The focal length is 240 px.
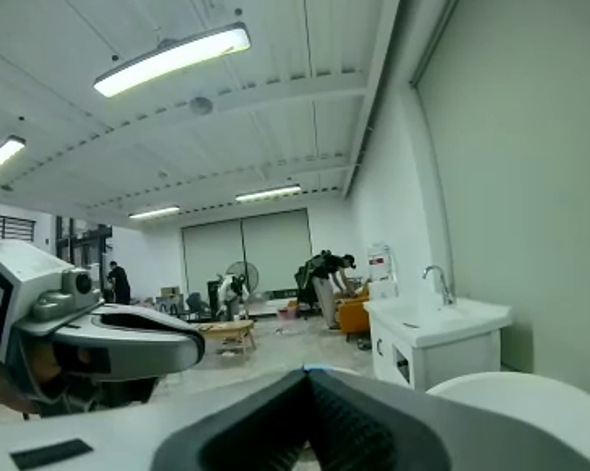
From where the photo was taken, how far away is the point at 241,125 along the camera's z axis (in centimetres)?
279.2

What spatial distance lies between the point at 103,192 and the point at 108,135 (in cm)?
202.6

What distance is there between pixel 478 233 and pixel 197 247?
4777 millimetres

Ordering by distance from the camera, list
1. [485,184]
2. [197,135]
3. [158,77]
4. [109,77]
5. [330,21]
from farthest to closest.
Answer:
[197,135] > [158,77] > [330,21] > [109,77] > [485,184]

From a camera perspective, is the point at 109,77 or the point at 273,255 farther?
the point at 273,255

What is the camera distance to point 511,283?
0.958m

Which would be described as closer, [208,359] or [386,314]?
[386,314]

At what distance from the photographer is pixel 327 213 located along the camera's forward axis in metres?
4.677

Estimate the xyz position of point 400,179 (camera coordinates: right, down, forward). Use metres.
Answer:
(0.957, -0.518, 2.088)

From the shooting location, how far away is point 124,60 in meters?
1.516

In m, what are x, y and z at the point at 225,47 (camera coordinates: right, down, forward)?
(-0.461, -1.191, 1.336)

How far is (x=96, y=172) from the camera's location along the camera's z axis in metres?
3.147

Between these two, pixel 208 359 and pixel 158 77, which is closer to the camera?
pixel 158 77

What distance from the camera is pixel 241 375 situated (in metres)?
2.491

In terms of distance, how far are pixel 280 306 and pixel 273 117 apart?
3.480m

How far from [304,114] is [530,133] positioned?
235.8cm

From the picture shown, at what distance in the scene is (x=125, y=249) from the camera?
5082 millimetres

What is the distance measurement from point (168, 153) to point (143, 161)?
42.7cm

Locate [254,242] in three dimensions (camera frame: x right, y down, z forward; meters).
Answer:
(-0.806, 0.145, 4.837)

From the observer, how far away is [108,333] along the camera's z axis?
14.1 cm

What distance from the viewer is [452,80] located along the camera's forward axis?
4.054ft

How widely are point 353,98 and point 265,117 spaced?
1.010m

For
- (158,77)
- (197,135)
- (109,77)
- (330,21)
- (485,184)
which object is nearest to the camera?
(485,184)
